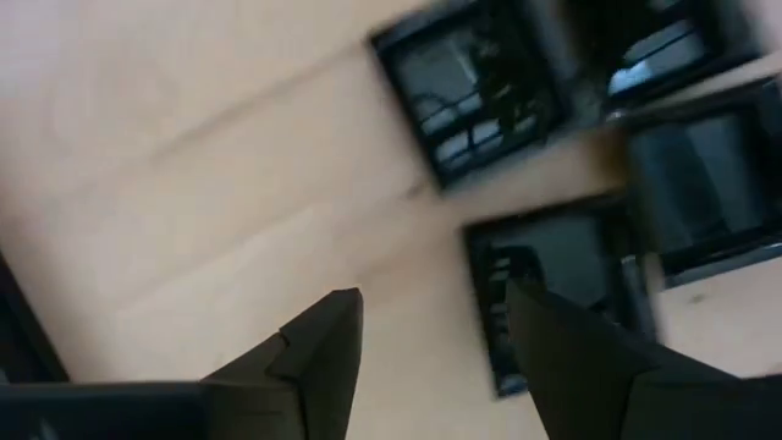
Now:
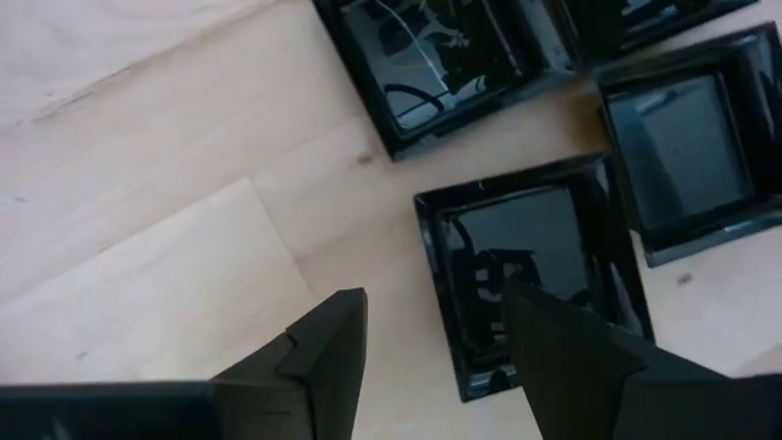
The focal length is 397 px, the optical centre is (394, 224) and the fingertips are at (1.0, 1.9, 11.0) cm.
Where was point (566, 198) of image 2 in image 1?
[591, 224]
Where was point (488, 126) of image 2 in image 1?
[525, 164]
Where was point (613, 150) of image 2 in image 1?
[635, 187]
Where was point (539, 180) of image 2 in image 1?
[566, 212]
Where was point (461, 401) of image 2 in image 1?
[491, 400]
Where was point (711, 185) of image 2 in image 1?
[726, 214]
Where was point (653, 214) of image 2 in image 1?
[668, 241]
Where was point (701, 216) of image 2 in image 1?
[715, 243]
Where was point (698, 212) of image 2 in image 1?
[711, 238]
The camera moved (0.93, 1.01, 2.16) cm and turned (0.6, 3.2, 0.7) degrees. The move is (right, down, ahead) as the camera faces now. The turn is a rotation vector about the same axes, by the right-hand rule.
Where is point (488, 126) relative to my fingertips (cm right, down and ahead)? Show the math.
In image 1: (525, 164)
Lens distortion: small
Corrected for the turn = (525, 164) rotated by (-0.6, -3.2, -0.7) degrees = (500, 168)
Shift in y = 168 - 126 = 42 px
Pixels from centre = 168 - 224 = -56 px
Depth = (focal length × move down - pixels from centre × move ahead) / shift = (397 × 1.01 - (-56) × 2.16) / 42 = (400.97 - (-120.96)) / 42 = 521.93 / 42 = 12.4 cm
Right of the camera = (x - centre x) × depth / focal length = (488 - 394) × 12.4 / 397 = 2.9 cm
Down from the camera = (y - centre y) × depth / focal length = (126 - 224) × 12.4 / 397 = -3.1 cm
Offset = (right, down, depth) - fingertips = (2.9, -3.1, 12.4) - (1.0, 1.9, 11.0) = (1.9, -5.0, 1.4) cm
Between the fingers? no
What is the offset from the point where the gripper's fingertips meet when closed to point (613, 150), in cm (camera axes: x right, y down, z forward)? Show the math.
In image 1: (635, 187)
Lens distortion: small
Corrected for the turn = (635, 187) rotated by (-0.6, -3.2, -0.7) degrees = (605, 190)
Shift in y = 190 - 150 = 40 px
Pixels from centre = 190 - 224 = -34 px
Depth = (focal length × move down - pixels from centre × move ahead) / shift = (397 × 1.01 - (-34) × 2.16) / 40 = (400.97 - (-73.44)) / 40 = 474.41 / 40 = 11.9 cm
Right of the camera = (x - centre x) × depth / focal length = (613 - 394) × 11.9 / 397 = 6.6 cm
Down from the camera = (y - centre y) × depth / focal length = (150 - 224) × 11.9 / 397 = -2.2 cm
Offset = (right, down, depth) - fingertips = (6.6, -2.2, 11.9) - (1.0, 1.9, 11.0) = (5.6, -4.1, 0.9) cm
Between the fingers? no
